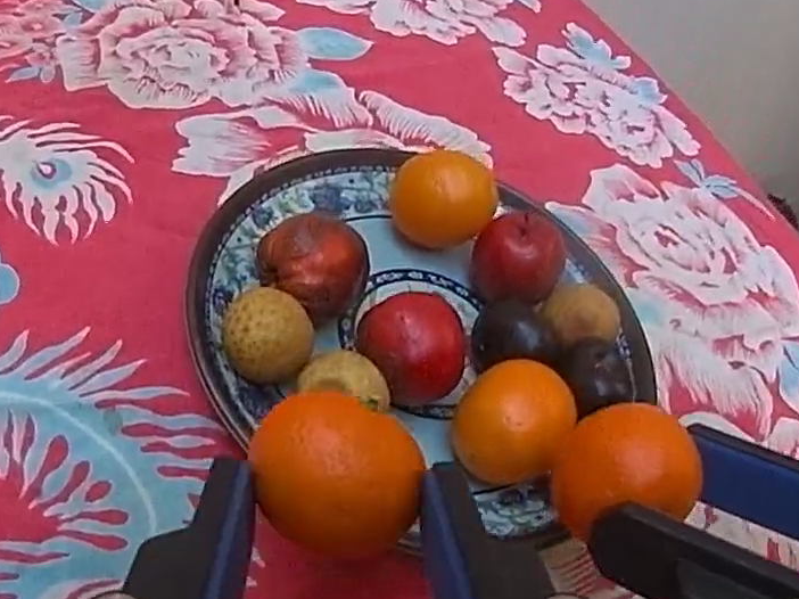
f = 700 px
**If the red apple seen at (x=520, y=254) slid steadily leftward across the picture while the yellow fruit seen at (x=268, y=336) stayed put, would their side-to-side gap shrink at first?**
Yes

**The arm nudges the yellow fruit seen at (x=268, y=336) directly toward the red apple seen at (x=520, y=254). In which image direction does the yellow fruit seen at (x=268, y=336) move, right or left?**
Right

